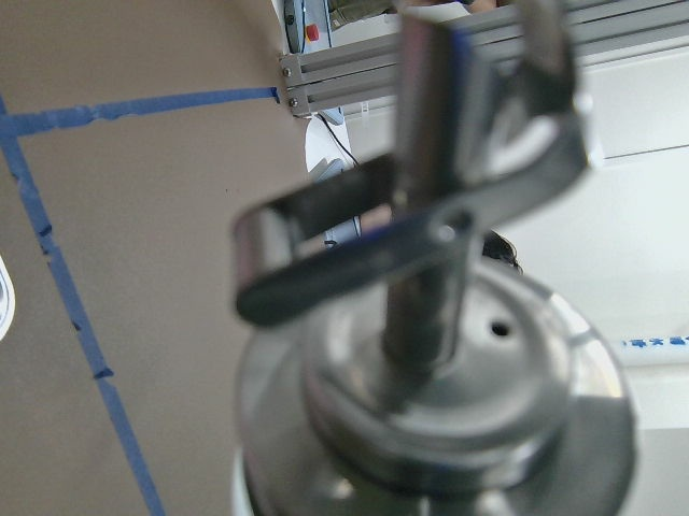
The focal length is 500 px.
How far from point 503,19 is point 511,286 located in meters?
0.435

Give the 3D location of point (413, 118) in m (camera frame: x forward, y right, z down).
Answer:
(0.101, 0.014, -0.028)

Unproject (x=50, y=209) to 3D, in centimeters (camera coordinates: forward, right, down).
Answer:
(23.7, -14.1, -2.3)

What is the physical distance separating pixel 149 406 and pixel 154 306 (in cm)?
5.9

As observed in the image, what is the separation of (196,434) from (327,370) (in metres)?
0.240

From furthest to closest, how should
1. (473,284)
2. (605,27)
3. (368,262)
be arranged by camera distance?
(605,27) > (473,284) > (368,262)

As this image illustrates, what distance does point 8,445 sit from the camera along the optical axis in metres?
0.203

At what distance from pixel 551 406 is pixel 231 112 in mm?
386

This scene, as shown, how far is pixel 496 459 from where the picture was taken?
0.363ft

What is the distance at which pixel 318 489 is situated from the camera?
0.114m

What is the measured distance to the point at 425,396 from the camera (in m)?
0.122

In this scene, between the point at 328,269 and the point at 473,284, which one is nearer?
the point at 328,269

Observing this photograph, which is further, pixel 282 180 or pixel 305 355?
pixel 282 180

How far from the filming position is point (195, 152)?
0.370 metres

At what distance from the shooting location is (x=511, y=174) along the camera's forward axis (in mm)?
105

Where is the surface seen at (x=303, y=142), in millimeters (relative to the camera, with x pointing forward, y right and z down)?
(601, -52, -138)

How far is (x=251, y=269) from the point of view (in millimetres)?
105

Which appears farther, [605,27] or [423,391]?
[605,27]

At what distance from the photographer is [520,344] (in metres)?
0.132

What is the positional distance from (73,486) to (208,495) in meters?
0.120

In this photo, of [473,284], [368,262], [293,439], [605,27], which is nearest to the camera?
[368,262]

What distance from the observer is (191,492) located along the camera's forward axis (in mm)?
315

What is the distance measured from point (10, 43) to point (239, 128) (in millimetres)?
228
